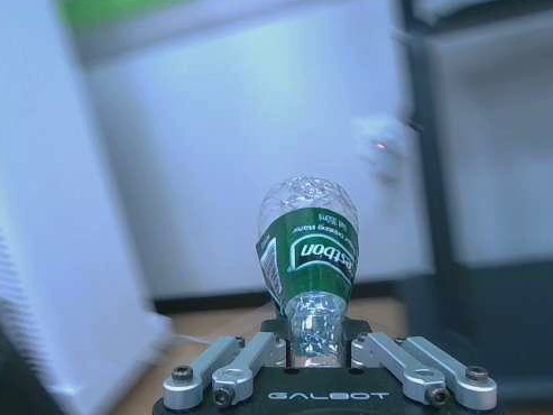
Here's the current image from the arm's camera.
1. distance from the point at (x=252, y=1) to the point at (x=119, y=374)? Use cm.
78.7
2. What depth does the camera see the point at (x=268, y=57) at? Use cm.
96.1
3. which one is more distant the point at (x=252, y=1) or the point at (x=119, y=374)
point at (x=252, y=1)
4. Need depth of the point at (x=404, y=204) from the camera. Use cm.
98.5
5. What's the z-distance of the point at (x=380, y=71) from the camera? Use cm.
92.0
